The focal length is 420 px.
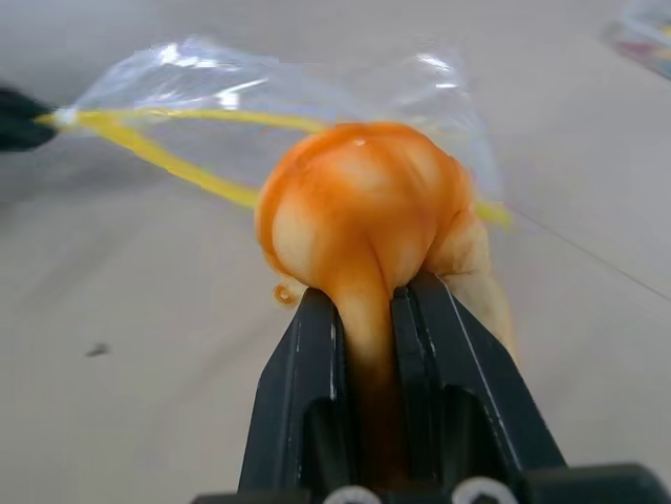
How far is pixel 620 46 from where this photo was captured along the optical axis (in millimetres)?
309

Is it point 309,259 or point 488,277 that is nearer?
point 309,259

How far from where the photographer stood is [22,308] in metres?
0.19

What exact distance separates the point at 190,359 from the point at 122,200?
100 mm

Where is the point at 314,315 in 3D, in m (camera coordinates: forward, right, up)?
(0.070, -0.003, -0.011)

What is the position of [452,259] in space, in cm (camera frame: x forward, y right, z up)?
(9.4, 2.7, -0.2)

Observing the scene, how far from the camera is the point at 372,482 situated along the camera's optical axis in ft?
0.21

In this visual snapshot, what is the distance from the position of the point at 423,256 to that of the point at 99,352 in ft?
0.54

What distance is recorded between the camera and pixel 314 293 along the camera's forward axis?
0.248 feet

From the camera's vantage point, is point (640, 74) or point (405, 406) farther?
point (640, 74)

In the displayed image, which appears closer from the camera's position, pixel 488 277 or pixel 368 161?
pixel 368 161

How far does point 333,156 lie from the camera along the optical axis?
0.07 meters

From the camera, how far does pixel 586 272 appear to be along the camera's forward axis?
0.672ft

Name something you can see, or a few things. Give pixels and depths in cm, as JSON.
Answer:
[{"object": "orange snack", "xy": [356, 201], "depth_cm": 7.0}]

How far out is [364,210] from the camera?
7.0 cm

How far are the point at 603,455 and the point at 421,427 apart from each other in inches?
5.78

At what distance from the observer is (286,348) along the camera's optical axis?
6.7 cm

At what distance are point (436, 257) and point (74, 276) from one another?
18.7 cm
